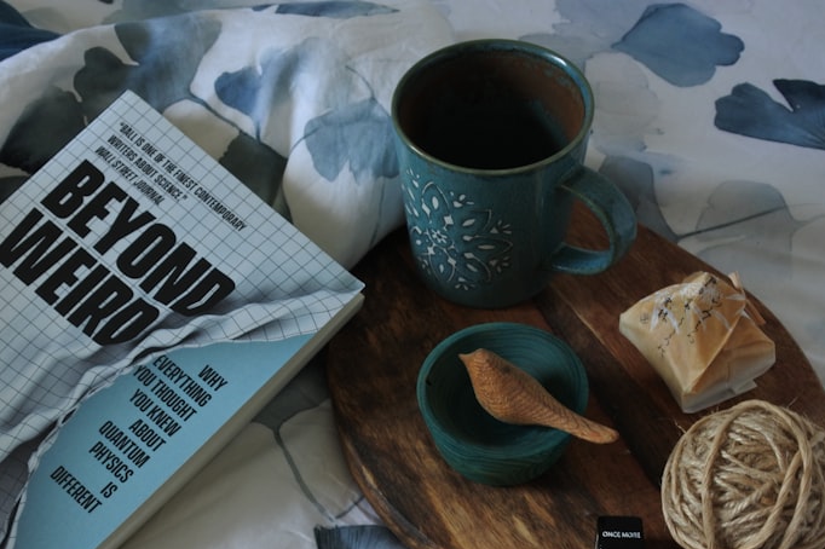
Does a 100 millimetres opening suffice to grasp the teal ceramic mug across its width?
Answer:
yes
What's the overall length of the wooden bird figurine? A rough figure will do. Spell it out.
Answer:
sixty-two millimetres
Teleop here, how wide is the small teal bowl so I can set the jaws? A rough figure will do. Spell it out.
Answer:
sixty-two millimetres
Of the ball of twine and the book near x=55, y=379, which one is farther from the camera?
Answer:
the book
